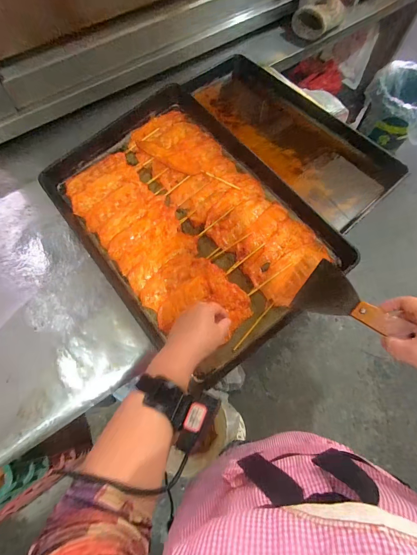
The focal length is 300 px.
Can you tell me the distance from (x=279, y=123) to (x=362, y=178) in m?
0.272

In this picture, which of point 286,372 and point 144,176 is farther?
point 286,372

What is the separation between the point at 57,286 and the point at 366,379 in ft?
4.154

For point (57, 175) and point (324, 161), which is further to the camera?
point (324, 161)

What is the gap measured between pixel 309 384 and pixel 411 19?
1678 millimetres

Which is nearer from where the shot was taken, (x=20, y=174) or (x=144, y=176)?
(x=144, y=176)

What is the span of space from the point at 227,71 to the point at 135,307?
74.4cm

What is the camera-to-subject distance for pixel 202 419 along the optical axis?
0.349m

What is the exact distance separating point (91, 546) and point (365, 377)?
1.311m

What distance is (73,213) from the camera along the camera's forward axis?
67.7 centimetres

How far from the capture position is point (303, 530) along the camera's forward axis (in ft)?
0.709

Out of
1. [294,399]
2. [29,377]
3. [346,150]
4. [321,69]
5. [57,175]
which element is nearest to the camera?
[29,377]

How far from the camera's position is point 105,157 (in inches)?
28.64

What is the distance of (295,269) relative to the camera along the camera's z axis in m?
0.586

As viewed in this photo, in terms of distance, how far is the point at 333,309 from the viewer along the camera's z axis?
0.456 m

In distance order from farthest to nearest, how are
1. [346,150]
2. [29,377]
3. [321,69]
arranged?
[321,69]
[346,150]
[29,377]

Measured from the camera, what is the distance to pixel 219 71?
33.87 inches

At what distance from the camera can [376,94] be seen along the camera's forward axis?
1455 mm

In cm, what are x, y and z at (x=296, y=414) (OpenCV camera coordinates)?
(36.1, 56.4, 121.7)

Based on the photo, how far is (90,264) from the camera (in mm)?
644

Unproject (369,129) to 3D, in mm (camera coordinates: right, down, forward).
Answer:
(858, -787, 1577)

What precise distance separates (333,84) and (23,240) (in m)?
1.626

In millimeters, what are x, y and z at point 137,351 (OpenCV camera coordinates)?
(-136, 144, 571)
